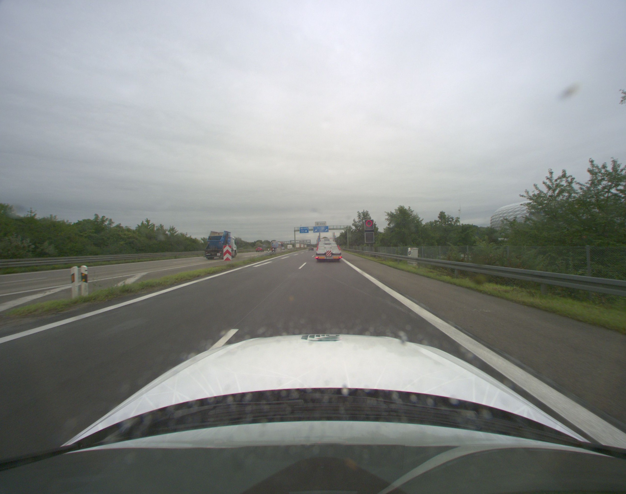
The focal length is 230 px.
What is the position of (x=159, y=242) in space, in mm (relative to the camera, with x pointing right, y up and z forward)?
(-24006, 490, 35595)

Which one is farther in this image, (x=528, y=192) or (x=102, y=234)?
(x=102, y=234)

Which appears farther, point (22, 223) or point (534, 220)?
point (22, 223)

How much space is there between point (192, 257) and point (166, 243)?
15.5ft

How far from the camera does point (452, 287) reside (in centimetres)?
839

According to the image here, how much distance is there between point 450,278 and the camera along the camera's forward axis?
10163mm

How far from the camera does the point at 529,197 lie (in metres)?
14.4

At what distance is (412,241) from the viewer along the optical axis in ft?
156

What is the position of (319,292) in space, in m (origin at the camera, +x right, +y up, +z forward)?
(0.08, -1.53, 7.67)

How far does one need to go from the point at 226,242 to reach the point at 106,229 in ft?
52.4

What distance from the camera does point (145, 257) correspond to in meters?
27.9

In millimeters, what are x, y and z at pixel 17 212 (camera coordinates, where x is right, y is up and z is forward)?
(-27242, 2982, 21261)

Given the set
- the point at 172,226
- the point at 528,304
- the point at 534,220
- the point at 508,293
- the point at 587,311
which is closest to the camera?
the point at 587,311

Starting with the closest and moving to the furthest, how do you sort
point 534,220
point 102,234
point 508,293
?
point 508,293 → point 534,220 → point 102,234

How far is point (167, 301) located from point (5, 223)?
2380 cm

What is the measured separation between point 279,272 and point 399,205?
39.5m

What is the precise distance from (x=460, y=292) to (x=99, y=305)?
35.1 feet

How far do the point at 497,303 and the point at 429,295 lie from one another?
168 centimetres

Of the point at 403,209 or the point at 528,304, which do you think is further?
the point at 403,209

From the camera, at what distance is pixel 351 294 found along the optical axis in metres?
7.50

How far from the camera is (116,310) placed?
5865 millimetres

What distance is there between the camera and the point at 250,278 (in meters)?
11.1

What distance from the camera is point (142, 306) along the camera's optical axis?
20.5 ft
